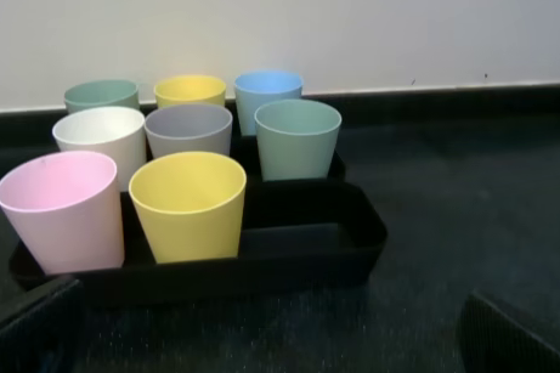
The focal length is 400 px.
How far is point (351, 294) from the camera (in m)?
0.286
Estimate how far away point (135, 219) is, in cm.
32.6
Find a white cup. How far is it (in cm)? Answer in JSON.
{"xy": [102, 130], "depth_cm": 35.7}
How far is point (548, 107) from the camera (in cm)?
53.4
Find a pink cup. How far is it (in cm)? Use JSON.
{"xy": [56, 193], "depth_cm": 28.8}
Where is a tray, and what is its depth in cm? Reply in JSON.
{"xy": [312, 229], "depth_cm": 34.6}
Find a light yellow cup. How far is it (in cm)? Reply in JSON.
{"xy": [185, 187], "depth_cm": 30.0}
